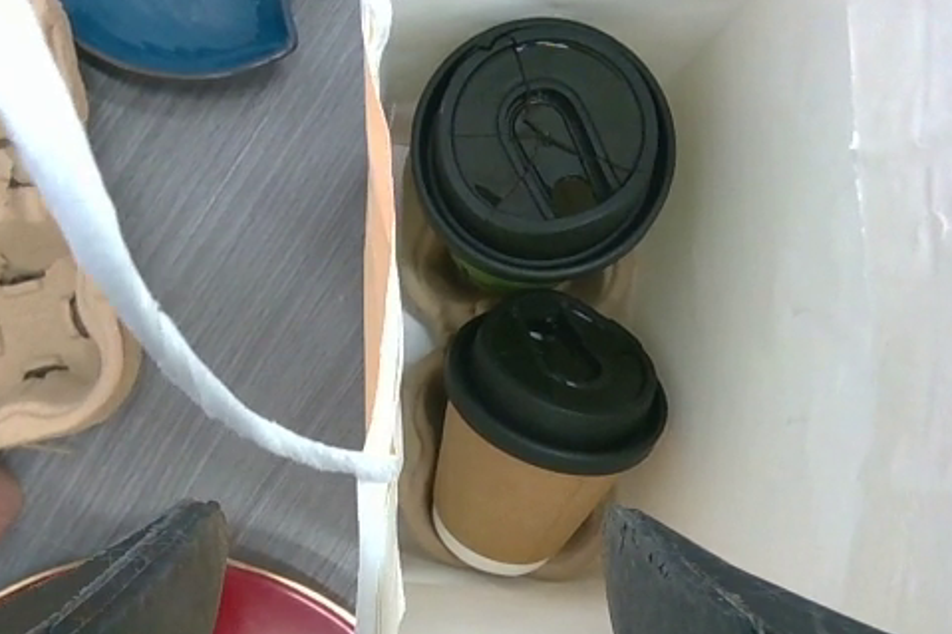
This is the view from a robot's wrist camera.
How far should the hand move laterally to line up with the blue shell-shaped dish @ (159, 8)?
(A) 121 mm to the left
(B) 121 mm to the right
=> A
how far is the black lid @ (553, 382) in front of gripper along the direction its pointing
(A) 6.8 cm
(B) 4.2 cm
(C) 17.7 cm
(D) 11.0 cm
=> D
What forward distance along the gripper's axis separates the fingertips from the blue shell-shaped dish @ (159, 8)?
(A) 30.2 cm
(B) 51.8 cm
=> A
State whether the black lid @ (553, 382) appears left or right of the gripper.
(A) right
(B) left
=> A
